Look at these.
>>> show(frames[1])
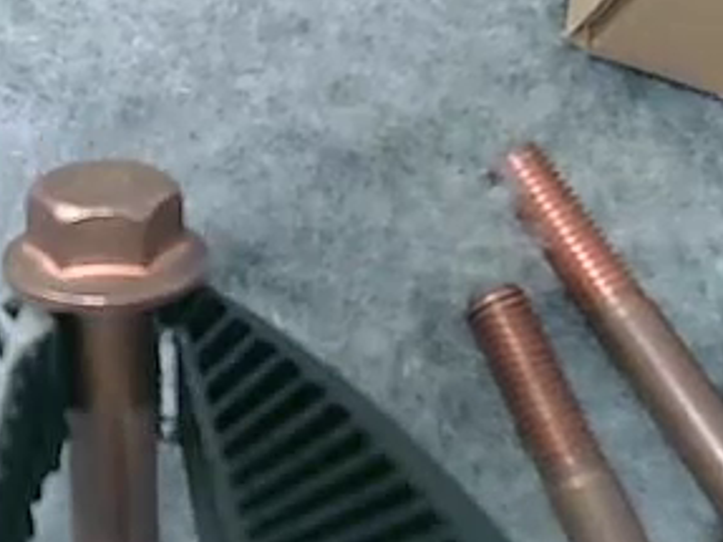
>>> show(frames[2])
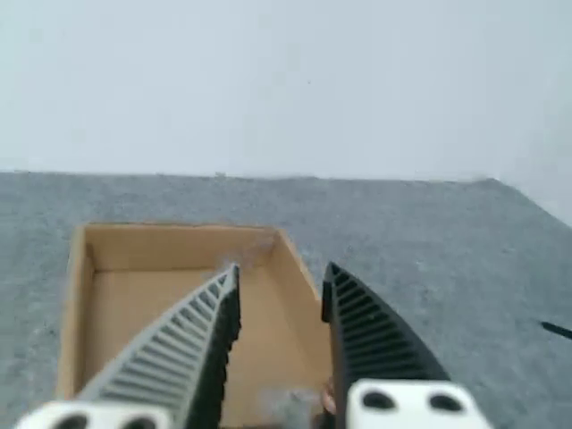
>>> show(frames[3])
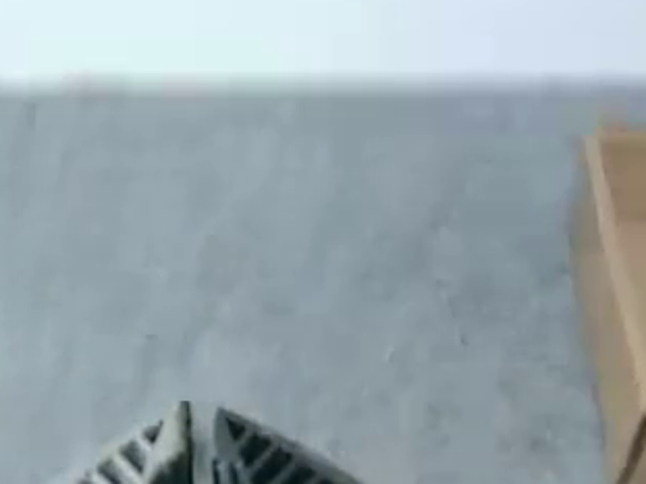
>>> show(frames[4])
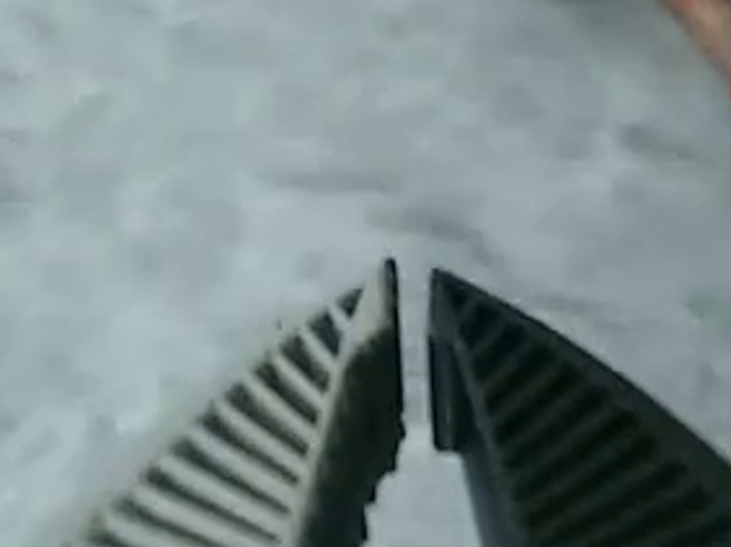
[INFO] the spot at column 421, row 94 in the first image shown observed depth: 7 in.
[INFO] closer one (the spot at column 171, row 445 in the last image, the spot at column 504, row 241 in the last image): The spot at column 171, row 445 in the last image.
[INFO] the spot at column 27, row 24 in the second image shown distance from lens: 15 in.
